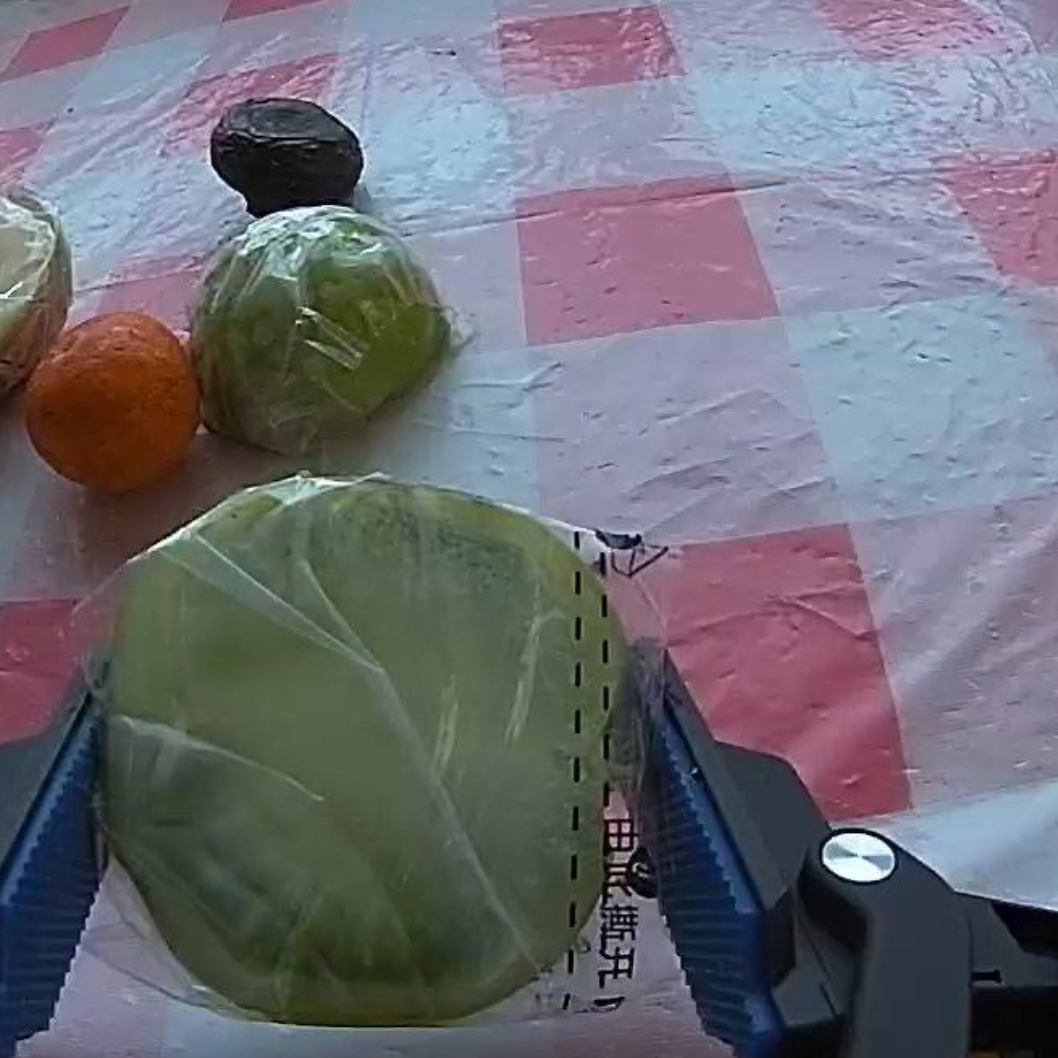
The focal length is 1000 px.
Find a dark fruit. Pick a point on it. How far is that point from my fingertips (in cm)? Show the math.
Where the fingertips would meet: pixel (388, 690), depth ≈ 12.9 cm
Dark fruit: pixel (278, 149), depth ≈ 25.2 cm
Ahead = object depth − fingertip depth = 25.2 − 12.9 = 12.3 cm
Right of the fingertips ≈ -2.8 cm
Down from the fingertips ≈ -10.6 cm
Straight-line distance = √(ahead² + right² + down²) = √(12.3² + (-2.8)² + (-10.6)²) = 16.5 cm
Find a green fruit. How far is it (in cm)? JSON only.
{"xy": [359, 688], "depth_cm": 9.8}
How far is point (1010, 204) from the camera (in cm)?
21.2
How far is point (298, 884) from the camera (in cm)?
9.0
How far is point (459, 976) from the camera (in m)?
0.09
